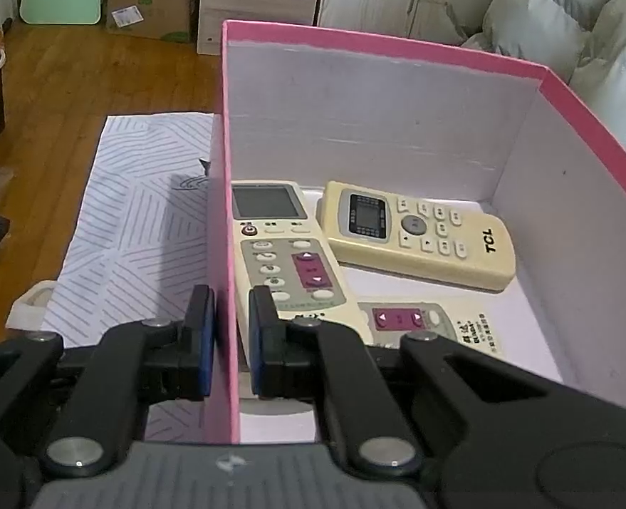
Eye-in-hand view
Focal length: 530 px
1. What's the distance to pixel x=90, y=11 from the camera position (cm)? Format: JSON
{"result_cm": 201.5}
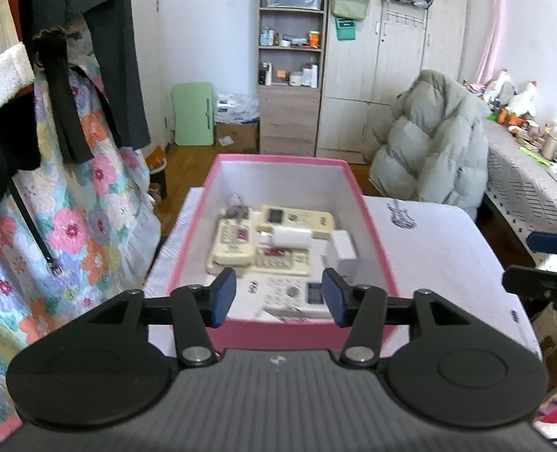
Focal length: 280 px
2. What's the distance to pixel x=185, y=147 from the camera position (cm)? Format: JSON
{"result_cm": 243.9}
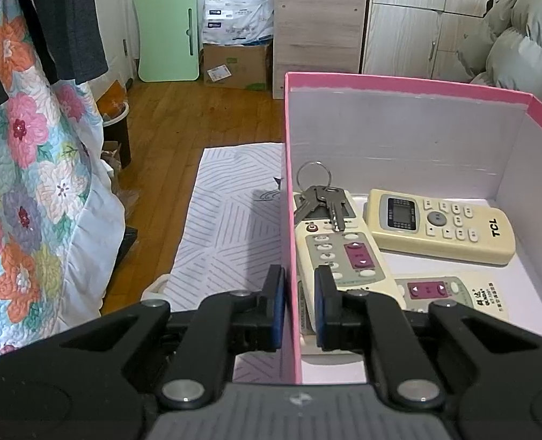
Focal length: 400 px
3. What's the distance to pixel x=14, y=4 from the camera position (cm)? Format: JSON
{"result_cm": 66.8}
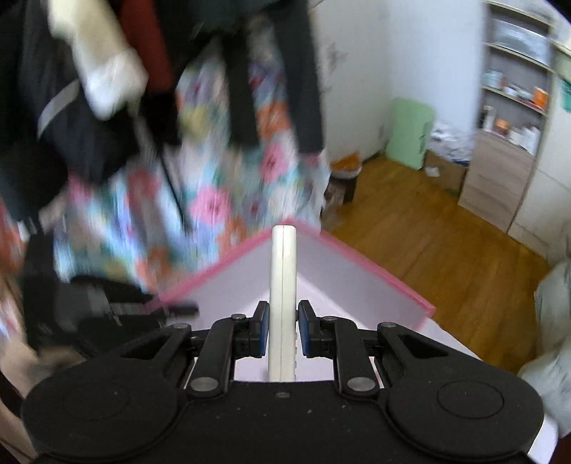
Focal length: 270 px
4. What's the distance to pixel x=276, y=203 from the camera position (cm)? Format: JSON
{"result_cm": 116.2}
